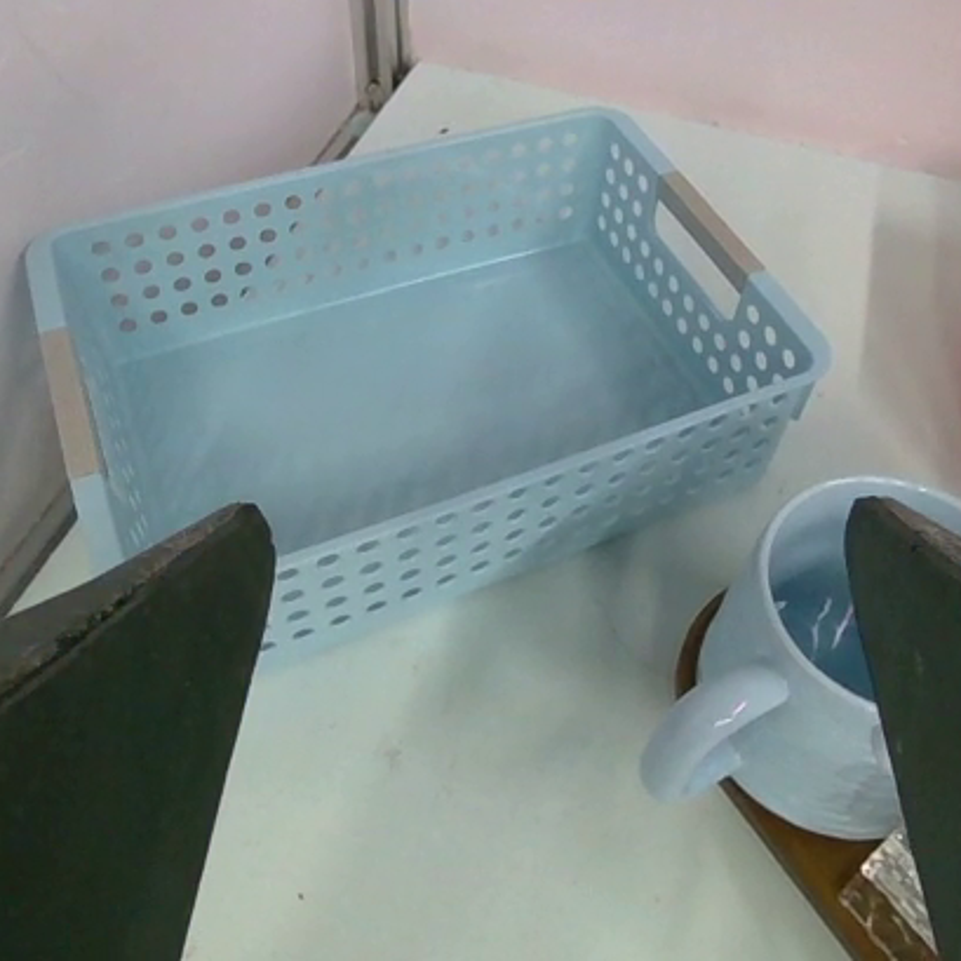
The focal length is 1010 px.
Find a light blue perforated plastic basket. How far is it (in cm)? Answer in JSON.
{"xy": [407, 363], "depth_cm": 51.9}
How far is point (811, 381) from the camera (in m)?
0.419
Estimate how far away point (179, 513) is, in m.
0.449
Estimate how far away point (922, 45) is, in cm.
62.4
